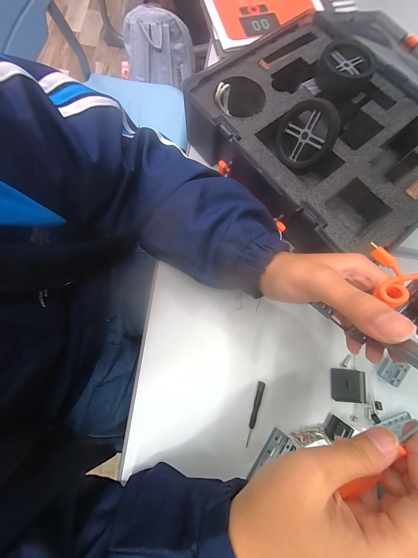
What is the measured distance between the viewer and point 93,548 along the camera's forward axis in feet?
0.573

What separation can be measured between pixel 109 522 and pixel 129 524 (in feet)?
0.152

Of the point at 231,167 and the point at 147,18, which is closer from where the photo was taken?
the point at 231,167

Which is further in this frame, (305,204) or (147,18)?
(147,18)

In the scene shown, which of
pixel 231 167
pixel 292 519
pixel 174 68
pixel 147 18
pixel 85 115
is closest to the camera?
pixel 292 519

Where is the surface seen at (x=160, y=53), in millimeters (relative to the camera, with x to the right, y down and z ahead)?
(-176, -824, 743)

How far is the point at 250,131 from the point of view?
0.786ft

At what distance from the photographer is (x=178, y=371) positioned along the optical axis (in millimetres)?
250

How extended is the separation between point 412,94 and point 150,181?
347 mm

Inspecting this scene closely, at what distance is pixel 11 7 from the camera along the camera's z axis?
1.540 ft

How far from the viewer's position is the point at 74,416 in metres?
0.355

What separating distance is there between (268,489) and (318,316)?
7.88 inches

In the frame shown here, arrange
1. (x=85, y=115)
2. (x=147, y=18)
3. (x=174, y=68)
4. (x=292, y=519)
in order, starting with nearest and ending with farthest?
1. (x=292, y=519)
2. (x=85, y=115)
3. (x=147, y=18)
4. (x=174, y=68)

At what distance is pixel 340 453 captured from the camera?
0.431 ft

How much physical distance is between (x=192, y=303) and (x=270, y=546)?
199 millimetres

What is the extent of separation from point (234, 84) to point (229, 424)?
0.427 metres

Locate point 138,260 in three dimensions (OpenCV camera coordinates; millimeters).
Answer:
(-145, -39, 417)

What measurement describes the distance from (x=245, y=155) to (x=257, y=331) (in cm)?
21.2

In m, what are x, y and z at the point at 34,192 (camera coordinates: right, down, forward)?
(-0.143, -0.071, 0.166)

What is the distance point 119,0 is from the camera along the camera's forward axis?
110.8 centimetres

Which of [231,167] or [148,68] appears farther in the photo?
[148,68]

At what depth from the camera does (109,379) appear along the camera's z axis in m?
0.372

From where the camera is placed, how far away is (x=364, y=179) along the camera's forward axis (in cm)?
22.8
